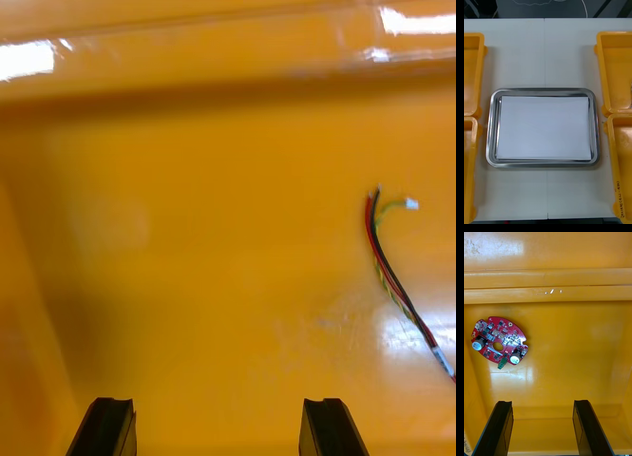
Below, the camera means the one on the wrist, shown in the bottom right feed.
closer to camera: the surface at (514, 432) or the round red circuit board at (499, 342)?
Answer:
The round red circuit board at (499, 342)
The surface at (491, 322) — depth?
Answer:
208 millimeters
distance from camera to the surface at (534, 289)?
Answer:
142 millimeters
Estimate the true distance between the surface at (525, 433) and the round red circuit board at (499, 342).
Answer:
212 millimeters
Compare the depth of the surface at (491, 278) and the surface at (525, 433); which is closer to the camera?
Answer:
The surface at (491, 278)
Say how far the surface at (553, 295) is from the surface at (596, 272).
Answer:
48 millimeters
